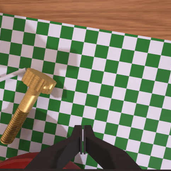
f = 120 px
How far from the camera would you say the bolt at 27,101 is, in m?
It's about 0.140 metres away.
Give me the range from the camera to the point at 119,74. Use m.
It's 0.160 metres away.
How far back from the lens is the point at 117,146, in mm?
Close to 167 millimetres.
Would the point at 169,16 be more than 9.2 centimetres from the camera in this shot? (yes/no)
yes
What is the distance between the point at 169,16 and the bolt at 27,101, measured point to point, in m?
Approximately 0.208 metres.
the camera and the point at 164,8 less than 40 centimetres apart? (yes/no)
yes
